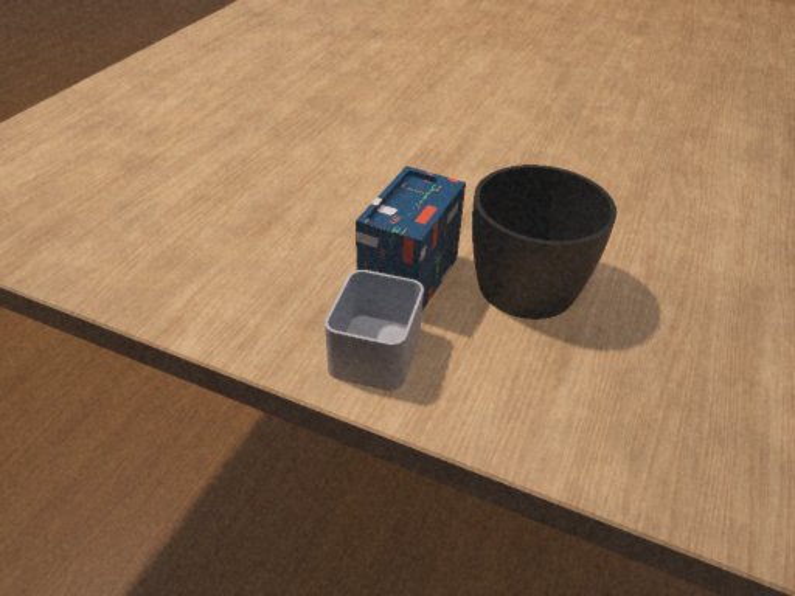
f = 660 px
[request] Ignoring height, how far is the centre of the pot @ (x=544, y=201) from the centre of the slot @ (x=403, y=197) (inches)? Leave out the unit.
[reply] 4.1
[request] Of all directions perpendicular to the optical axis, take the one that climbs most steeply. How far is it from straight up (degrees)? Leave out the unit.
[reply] 42
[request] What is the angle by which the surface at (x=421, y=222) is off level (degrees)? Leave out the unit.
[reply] 1
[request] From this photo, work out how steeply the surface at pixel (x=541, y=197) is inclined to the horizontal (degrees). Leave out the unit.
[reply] 84
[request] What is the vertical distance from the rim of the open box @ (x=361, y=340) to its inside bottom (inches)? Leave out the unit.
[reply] 1.7
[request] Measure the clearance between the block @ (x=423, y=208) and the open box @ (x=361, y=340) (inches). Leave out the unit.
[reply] 0.3
